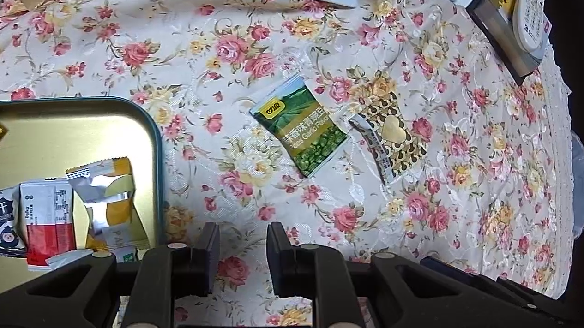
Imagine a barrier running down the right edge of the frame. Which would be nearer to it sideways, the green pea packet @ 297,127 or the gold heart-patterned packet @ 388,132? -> The gold heart-patterned packet
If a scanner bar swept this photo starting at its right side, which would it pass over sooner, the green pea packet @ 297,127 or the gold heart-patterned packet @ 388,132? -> The gold heart-patterned packet
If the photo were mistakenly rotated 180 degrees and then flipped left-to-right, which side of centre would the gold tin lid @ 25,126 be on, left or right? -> Left
